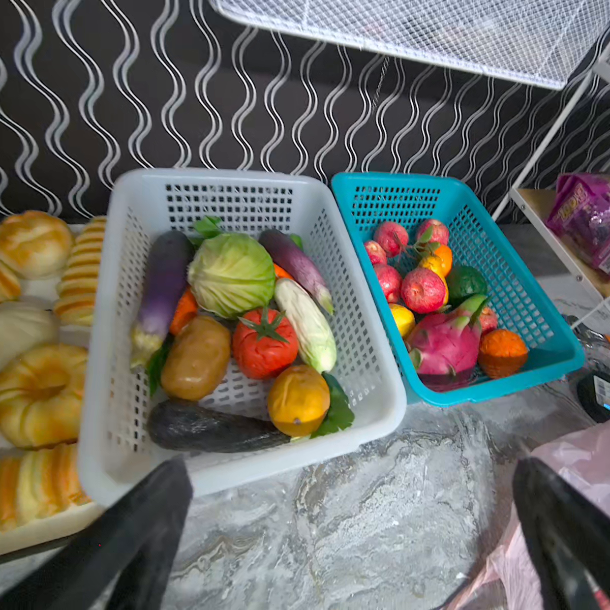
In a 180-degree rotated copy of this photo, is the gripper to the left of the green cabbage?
yes
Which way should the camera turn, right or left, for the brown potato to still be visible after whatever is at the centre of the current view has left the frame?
left
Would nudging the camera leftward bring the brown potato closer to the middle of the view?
yes
